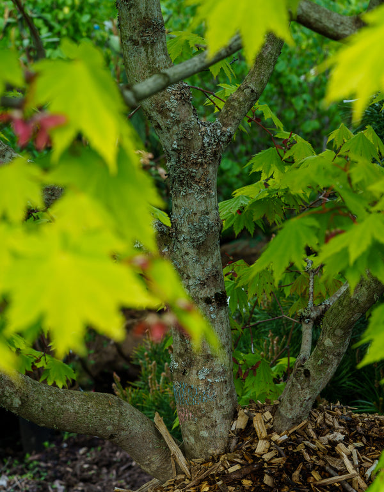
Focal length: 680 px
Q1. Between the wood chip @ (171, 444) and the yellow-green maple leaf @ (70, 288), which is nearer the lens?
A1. The yellow-green maple leaf.

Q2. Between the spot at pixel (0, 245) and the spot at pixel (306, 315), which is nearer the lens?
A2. The spot at pixel (0, 245).

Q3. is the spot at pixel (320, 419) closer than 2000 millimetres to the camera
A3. Yes.

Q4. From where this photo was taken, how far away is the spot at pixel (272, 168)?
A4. 962 millimetres.

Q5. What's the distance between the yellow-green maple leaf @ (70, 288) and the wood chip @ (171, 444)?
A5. 584 millimetres.

